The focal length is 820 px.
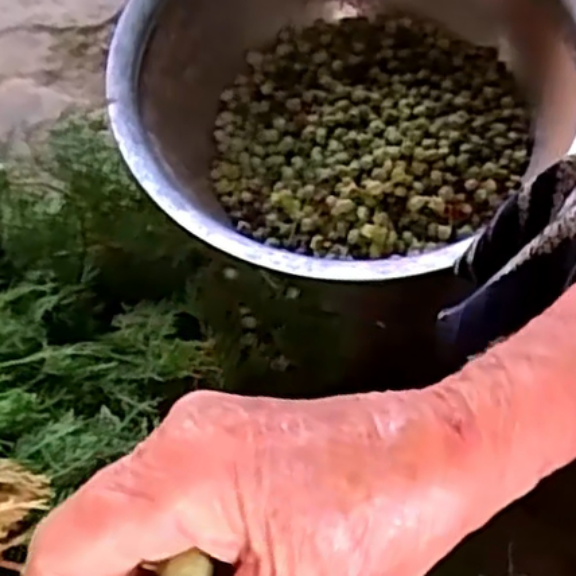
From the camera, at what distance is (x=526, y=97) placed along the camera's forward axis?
831 millimetres

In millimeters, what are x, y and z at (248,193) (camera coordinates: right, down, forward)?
(-37, -96, 838)

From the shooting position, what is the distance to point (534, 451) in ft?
0.720

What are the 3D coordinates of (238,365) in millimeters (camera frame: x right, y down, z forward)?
(-40, 68, 729)

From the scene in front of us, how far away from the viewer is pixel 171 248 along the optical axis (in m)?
0.764

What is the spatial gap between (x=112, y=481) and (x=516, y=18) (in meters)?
0.761

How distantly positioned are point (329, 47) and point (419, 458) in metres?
0.766

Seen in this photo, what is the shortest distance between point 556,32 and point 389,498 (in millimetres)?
699

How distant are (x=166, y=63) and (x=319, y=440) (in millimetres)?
684

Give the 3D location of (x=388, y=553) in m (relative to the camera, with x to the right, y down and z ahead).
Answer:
(0.026, 0.067, 0.205)

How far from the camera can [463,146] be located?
81.1cm

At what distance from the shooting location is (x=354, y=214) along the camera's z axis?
30.97 inches

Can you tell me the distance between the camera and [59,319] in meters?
0.684

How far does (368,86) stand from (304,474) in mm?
703

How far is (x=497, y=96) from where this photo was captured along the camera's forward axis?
83.9 cm

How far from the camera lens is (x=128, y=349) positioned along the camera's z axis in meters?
0.659

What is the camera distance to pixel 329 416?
220mm
